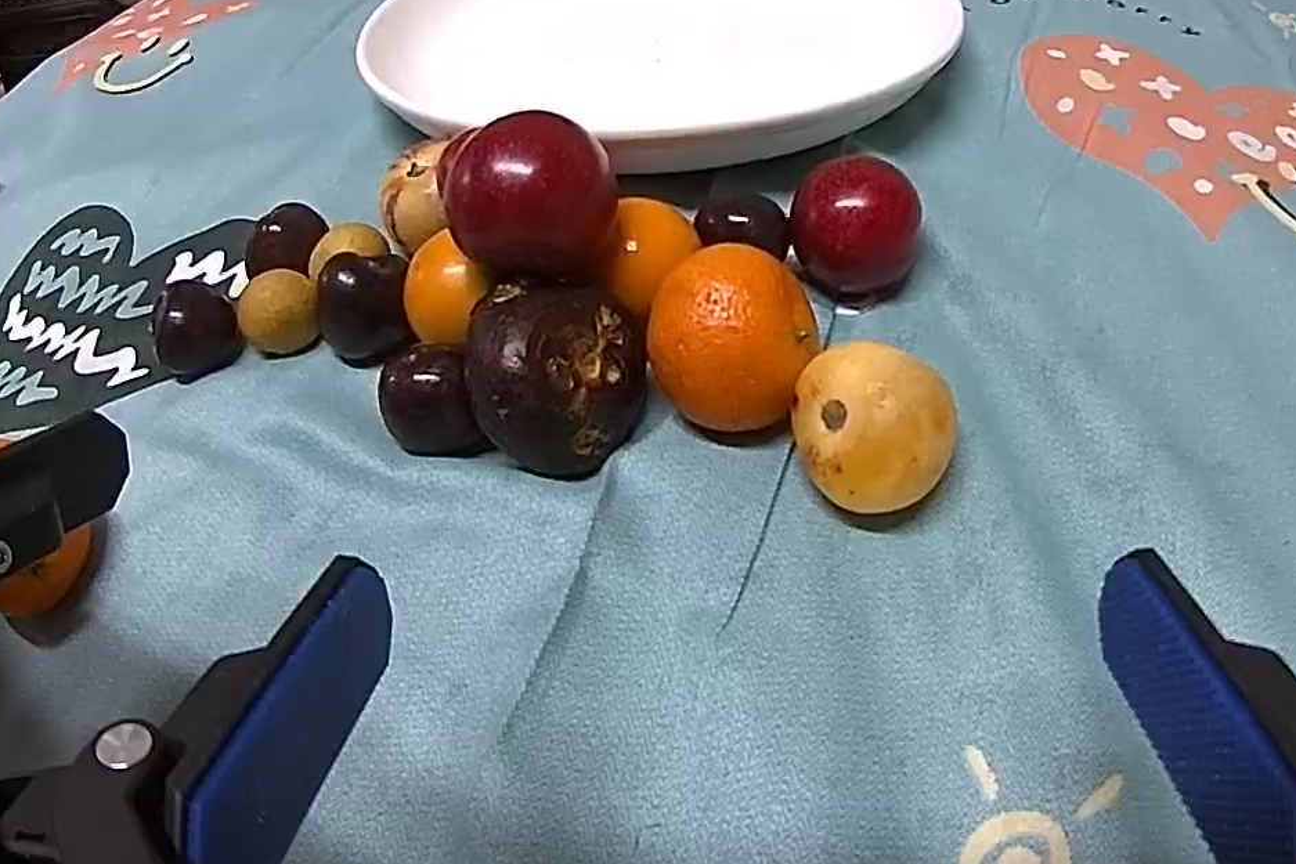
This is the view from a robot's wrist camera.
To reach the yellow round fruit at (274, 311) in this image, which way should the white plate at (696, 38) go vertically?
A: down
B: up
A
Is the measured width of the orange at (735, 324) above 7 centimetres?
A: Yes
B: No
B
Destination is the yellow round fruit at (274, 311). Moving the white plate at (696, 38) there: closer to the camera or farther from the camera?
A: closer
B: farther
A
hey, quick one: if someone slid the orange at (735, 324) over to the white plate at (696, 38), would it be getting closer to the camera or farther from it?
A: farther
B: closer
A
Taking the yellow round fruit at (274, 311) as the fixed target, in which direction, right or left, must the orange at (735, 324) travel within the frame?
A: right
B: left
B
